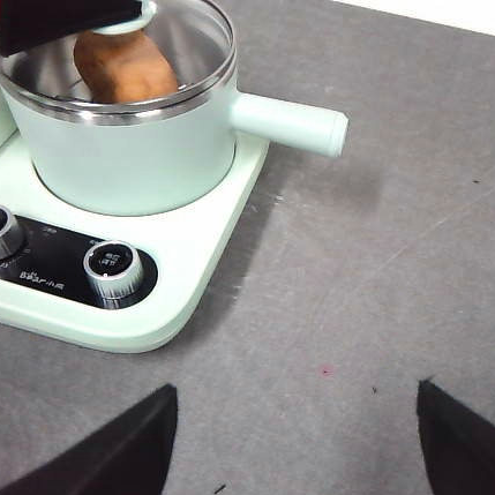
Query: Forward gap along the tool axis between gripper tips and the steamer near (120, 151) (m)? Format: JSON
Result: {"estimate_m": 0.227}
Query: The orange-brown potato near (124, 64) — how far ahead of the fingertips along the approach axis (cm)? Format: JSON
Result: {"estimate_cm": 26.7}
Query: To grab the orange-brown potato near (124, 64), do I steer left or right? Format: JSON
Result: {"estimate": "left"}
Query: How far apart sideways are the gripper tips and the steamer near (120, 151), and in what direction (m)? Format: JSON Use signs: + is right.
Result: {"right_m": -0.110}
